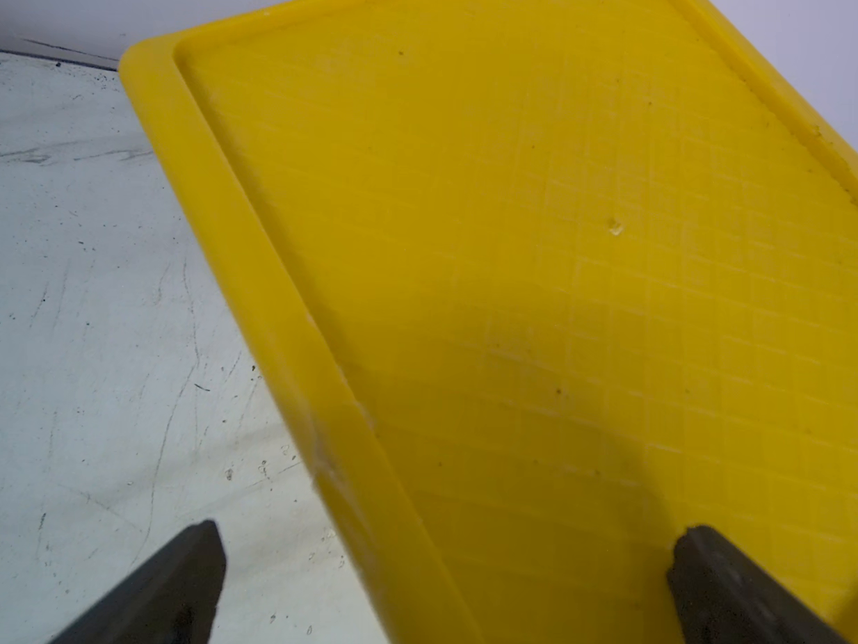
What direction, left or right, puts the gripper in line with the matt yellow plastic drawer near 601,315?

right

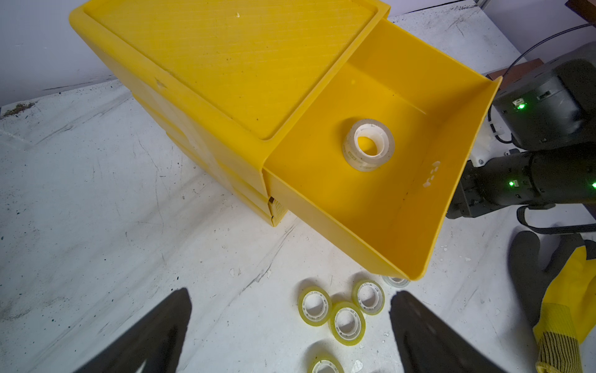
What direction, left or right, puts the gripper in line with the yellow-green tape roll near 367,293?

right

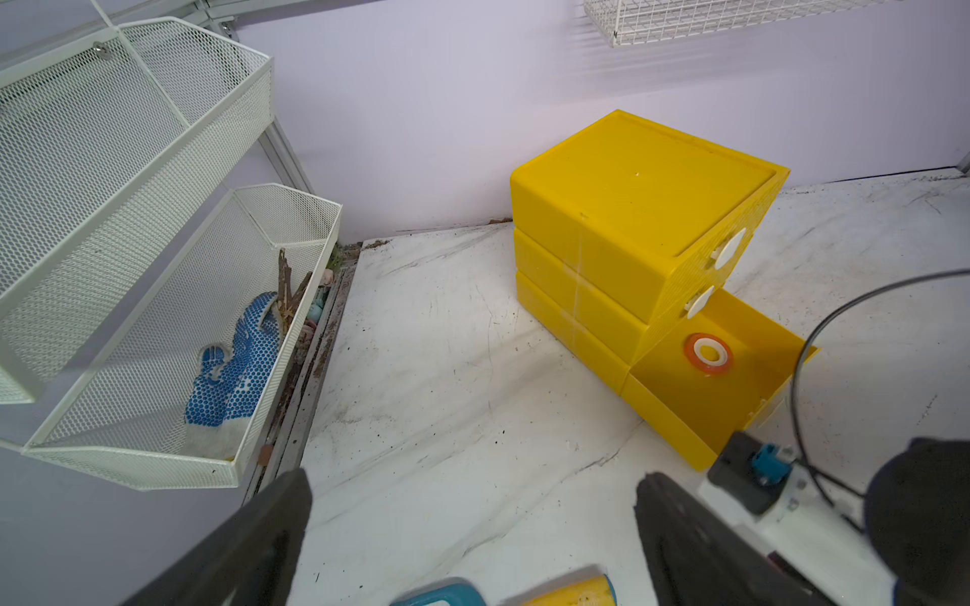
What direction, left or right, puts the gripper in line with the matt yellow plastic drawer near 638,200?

right

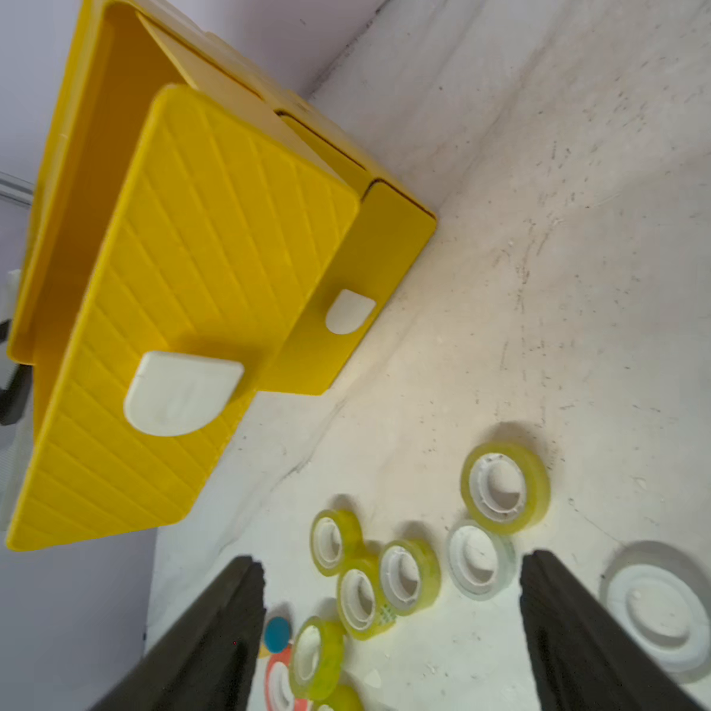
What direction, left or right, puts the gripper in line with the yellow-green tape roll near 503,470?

right

